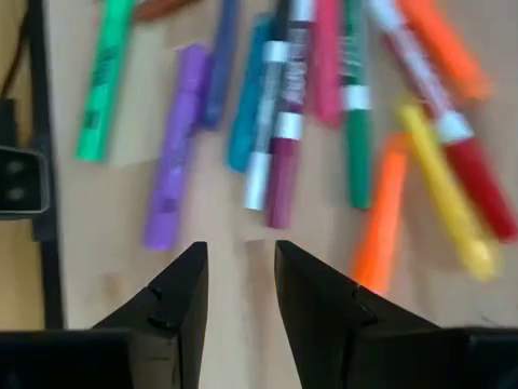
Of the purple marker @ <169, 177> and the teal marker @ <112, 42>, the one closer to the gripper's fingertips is the purple marker.
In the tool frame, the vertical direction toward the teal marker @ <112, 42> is up.
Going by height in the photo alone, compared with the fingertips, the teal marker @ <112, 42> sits higher.
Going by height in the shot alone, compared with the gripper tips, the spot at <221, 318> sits lower.
